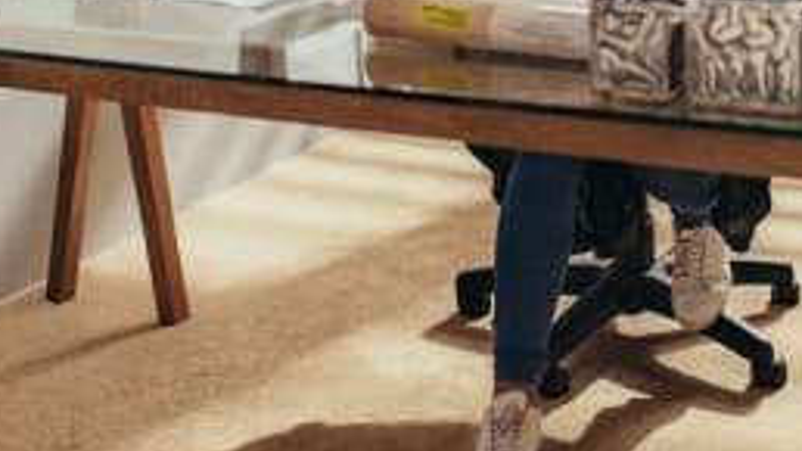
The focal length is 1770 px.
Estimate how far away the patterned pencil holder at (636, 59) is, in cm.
151.3
